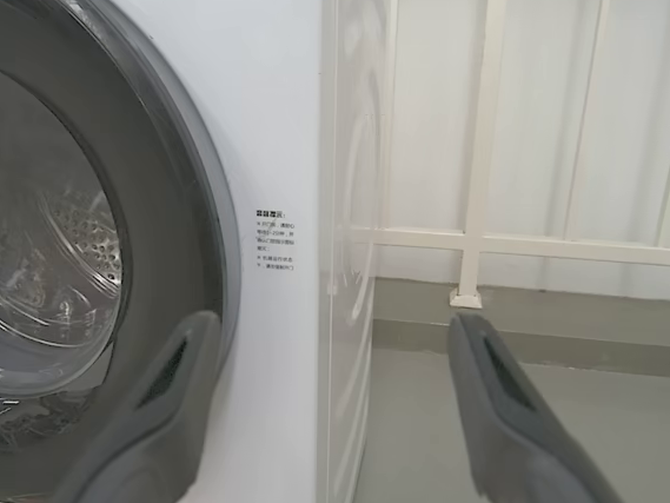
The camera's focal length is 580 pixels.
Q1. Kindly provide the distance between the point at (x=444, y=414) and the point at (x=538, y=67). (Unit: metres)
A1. about 0.8 m

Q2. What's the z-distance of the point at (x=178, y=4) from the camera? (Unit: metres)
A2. about 0.4 m

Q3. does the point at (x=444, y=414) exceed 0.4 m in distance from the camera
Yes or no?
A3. yes

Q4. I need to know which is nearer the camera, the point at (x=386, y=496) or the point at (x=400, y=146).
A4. the point at (x=386, y=496)

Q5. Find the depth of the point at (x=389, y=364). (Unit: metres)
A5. about 1.2 m

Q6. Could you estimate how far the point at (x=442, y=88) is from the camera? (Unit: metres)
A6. about 1.4 m

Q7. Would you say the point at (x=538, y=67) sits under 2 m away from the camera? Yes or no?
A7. yes

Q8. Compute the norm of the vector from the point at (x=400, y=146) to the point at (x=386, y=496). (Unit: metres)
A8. about 0.8 m

